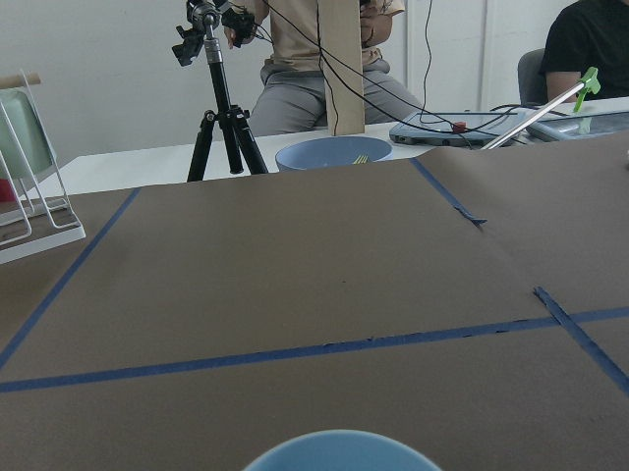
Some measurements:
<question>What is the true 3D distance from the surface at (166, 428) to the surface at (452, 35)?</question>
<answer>2.561 meters</answer>
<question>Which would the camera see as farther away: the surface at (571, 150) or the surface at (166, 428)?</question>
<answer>The surface at (571, 150)</answer>
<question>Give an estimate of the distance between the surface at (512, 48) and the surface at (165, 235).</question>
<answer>2.521 meters</answer>
